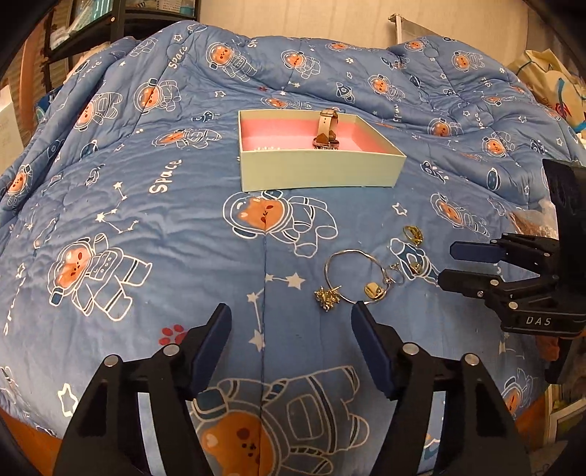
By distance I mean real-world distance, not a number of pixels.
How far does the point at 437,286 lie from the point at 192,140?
0.374 meters

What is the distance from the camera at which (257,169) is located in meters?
0.214

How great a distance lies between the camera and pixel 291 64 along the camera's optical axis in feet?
1.399

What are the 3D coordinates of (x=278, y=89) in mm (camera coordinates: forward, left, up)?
(466, 34, 397)

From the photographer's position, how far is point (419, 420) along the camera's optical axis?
0.040m

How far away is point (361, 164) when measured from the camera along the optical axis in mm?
235

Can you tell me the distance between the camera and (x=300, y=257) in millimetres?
179

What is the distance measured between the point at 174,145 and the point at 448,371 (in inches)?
15.31

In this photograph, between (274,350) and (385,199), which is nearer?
(274,350)

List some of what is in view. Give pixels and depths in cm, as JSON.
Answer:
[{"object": "blue astronaut-print quilt", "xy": [146, 219], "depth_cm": 18.4}, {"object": "pale green pink-lined box", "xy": [322, 171], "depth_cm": 23.4}]

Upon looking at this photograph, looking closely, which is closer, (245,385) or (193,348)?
(193,348)

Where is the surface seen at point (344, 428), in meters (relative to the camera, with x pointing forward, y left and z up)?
(0.093, -0.029, -0.102)

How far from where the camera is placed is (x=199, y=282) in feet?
0.487

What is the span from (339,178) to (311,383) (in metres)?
0.210

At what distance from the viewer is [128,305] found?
12.4 centimetres

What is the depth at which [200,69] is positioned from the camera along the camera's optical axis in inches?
14.31
